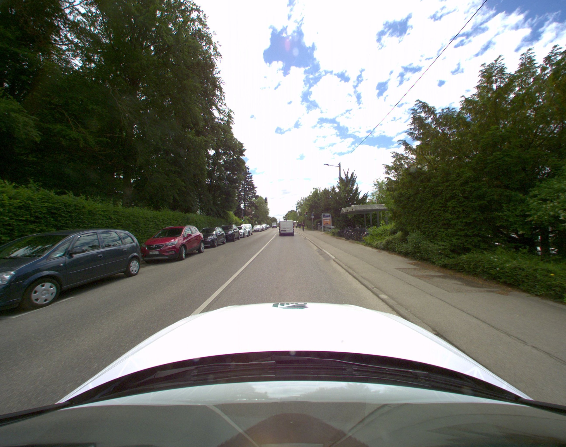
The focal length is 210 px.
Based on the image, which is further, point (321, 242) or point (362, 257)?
point (321, 242)

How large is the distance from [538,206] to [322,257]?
637cm

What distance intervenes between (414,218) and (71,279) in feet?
33.7

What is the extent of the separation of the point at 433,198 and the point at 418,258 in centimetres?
242

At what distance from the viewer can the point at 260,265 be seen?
7.67 metres

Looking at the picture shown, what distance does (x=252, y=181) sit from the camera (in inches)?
3138

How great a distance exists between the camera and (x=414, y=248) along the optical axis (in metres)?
7.92

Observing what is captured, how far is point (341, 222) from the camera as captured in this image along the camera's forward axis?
2220cm

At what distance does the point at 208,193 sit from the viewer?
2488 cm

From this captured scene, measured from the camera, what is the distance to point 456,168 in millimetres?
6391

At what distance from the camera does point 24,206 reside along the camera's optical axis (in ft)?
23.3

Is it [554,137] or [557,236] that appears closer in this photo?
[557,236]

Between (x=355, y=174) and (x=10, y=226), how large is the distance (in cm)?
2424

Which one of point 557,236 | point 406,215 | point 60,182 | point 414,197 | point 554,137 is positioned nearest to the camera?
point 557,236

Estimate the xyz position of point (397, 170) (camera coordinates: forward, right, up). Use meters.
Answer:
(8.85, 4.60, 2.14)

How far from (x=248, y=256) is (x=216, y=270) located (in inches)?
120

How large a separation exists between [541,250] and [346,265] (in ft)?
15.6

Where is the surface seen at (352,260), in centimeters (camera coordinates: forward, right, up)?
(808, 252, -146)

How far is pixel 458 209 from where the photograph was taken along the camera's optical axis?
21.6 ft

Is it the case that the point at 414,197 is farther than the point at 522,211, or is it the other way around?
the point at 414,197

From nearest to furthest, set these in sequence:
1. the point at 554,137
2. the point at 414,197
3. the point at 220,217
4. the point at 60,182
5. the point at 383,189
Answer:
the point at 554,137, the point at 414,197, the point at 383,189, the point at 60,182, the point at 220,217

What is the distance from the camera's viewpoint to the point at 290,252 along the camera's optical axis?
35.8ft

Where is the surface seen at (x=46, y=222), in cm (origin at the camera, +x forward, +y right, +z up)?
(771, -876, 1)
